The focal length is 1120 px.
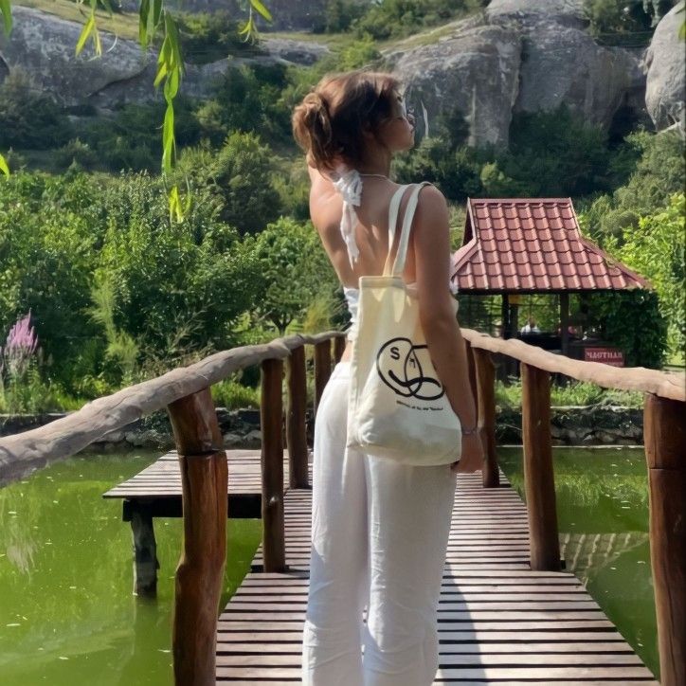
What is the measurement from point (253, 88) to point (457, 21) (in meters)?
9.21

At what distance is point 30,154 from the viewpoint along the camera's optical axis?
40438 mm

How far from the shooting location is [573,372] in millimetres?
2760

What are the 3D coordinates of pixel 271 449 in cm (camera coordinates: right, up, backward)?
(-24, -36, -378)

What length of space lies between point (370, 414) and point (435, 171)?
34.9 m

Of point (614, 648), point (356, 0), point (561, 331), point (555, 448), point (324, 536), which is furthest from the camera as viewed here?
point (356, 0)

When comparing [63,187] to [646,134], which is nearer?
[63,187]

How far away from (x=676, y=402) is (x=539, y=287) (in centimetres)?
1138

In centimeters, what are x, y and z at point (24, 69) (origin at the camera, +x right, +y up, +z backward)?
(-1272, 1090, -4469)

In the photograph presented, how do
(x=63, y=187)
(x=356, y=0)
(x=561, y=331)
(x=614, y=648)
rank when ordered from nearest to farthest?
(x=614, y=648) < (x=561, y=331) < (x=63, y=187) < (x=356, y=0)

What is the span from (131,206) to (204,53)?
29414 millimetres

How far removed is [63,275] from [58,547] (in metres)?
8.67

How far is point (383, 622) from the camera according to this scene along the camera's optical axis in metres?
1.75

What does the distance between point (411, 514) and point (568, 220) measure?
1297cm

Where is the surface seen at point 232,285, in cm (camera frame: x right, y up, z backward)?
(-134, 69, -1355)

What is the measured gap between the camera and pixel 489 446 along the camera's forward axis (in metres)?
5.22

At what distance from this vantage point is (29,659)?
4.05 metres

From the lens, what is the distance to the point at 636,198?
101ft

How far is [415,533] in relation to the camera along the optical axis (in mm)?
1713

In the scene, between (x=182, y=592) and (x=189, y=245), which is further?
(x=189, y=245)

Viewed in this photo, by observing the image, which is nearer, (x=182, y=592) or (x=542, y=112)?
(x=182, y=592)

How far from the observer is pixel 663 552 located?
1.86 metres

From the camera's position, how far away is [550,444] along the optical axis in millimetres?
3654
